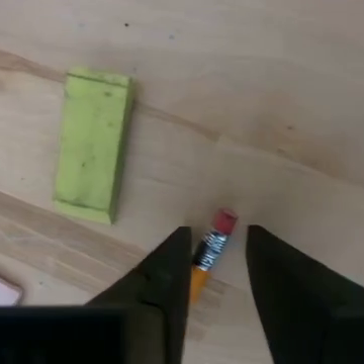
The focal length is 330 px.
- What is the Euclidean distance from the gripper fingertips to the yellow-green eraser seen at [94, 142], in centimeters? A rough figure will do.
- 5 centimeters.
